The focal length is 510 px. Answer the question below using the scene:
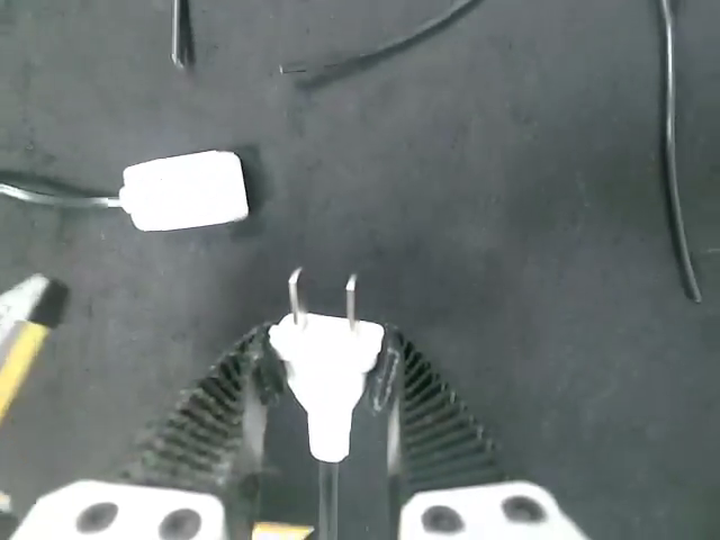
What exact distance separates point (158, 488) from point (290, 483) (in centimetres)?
21.2

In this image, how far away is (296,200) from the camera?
236mm

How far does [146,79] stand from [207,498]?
0.21 metres

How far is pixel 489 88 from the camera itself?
214mm

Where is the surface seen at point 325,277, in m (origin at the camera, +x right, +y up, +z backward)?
(-0.013, -0.007, -0.243)

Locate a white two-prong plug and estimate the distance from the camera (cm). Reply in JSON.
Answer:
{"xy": [326, 366], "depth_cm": 11.7}

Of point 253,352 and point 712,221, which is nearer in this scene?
point 253,352

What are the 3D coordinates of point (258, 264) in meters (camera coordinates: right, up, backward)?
(-0.046, -0.001, -0.246)

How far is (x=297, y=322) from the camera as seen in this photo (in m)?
0.12

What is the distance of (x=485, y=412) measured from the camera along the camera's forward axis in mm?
248

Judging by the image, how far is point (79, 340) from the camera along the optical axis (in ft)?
0.89

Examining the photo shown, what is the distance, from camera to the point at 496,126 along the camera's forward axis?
0.22 m

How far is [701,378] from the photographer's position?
23.0cm

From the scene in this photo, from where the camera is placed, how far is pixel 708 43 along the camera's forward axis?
199 mm

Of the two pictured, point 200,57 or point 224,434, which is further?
point 200,57

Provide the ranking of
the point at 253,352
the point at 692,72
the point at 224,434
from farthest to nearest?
1. the point at 692,72
2. the point at 253,352
3. the point at 224,434

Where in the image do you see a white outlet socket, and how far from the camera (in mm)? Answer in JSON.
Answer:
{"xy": [186, 190], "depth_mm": 225}

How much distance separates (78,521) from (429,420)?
0.06 m
